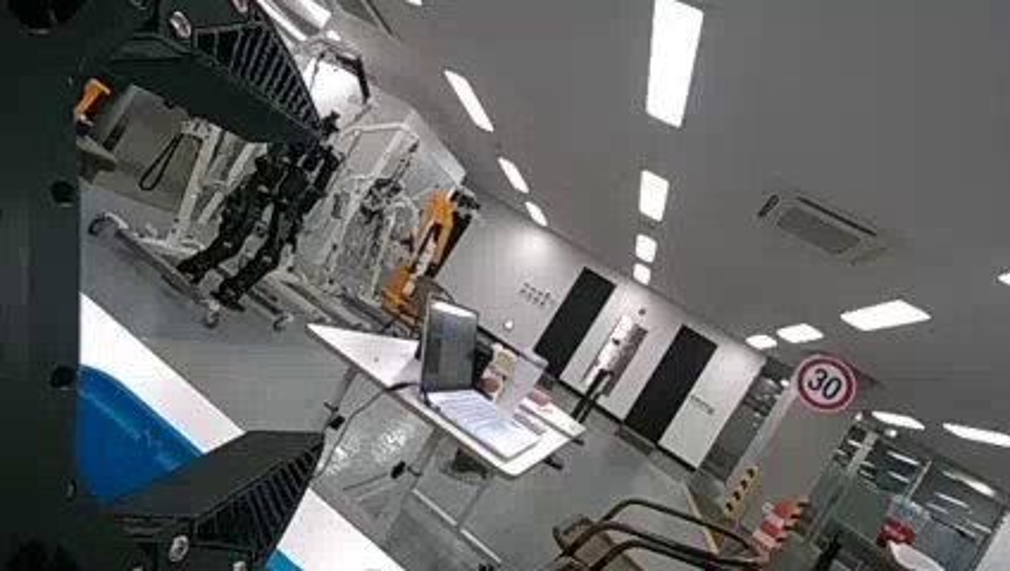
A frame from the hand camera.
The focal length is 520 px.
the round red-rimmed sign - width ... 0.47 meters
